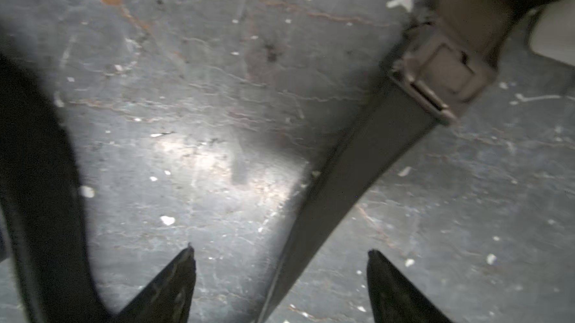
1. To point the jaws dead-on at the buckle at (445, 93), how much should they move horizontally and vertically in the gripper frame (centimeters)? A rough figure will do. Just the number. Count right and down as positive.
[7, -6]
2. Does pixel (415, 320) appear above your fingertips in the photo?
no
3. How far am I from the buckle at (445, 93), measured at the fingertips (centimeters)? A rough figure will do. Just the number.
10
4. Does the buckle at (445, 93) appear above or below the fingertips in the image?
above
